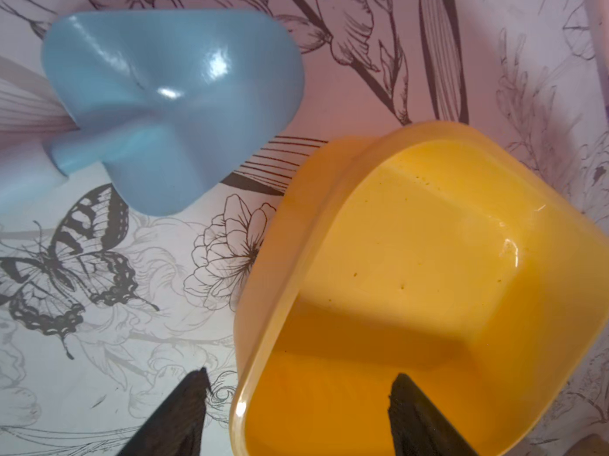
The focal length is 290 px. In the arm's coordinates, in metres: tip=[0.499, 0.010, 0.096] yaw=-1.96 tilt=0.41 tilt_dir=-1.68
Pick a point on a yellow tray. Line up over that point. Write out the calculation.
Yellow tray: pixel (429, 267)
Spot straight below the gripper: (244, 268)
Offset right in the image ≈ 0.135 m
Offset up in the image ≈ -0.024 m
Image right, in the arm's axes = (cos(yaw), sin(yaw)) = (cos(-1.96), sin(-1.96)) = (-0.379, -0.925)
Image up, in the arm's axes = (-sin(yaw), cos(yaw)) = (0.925, -0.379)
Move = offset right · image right + offset up · image up = 0.135 · (-0.379, -0.925) + (-0.024) · (0.925, -0.379) = (-0.073, -0.116) m
Goal = tip + move = (0.499, 0.010) + (-0.073, -0.116) = (0.426, -0.106) m
Distance to move = √((-0.073)² + (-0.116)²) = 0.137 m
Lined up to begin with (within 0.02 m)? 0.137 ≥ 0.02, so no
